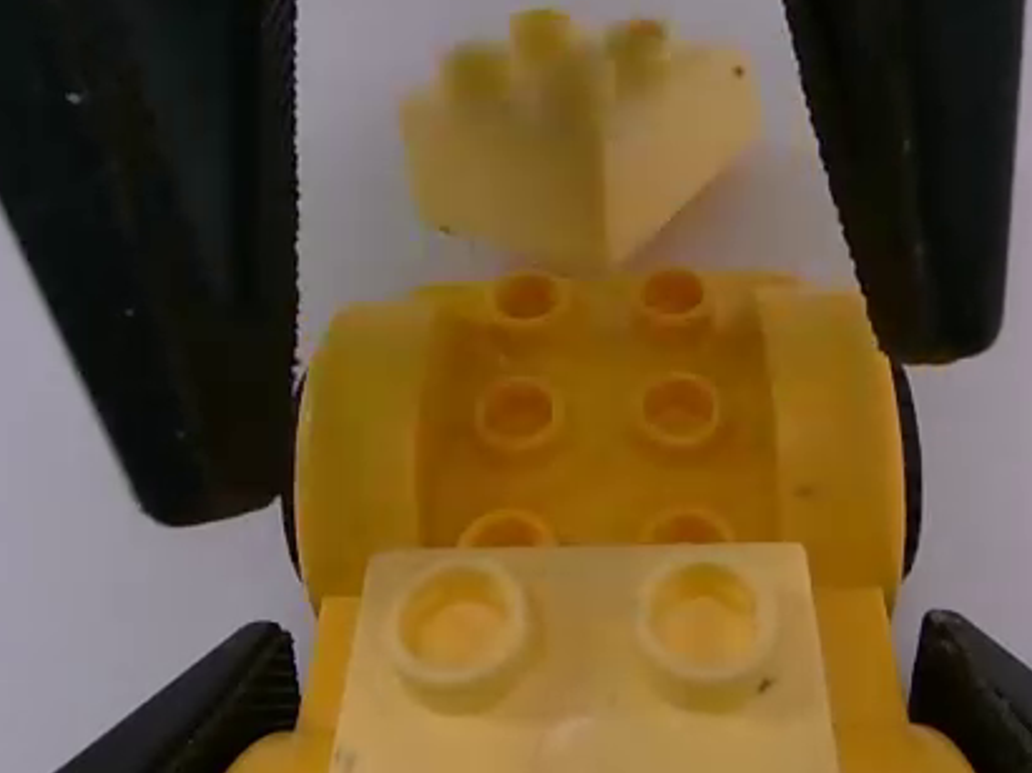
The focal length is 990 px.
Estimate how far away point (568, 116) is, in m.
0.144
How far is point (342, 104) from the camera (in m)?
0.183
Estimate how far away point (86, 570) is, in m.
0.119
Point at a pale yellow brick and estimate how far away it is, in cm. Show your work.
Pixel: (583, 706)
Edges: (337, 724), (832, 724)
Size in the image = 832 − 337 = 495 px
True size ≈ 3.2 cm
Depth = focal length × true size / size in the image = 990 × 3.2 / 495 = 6.4 cm
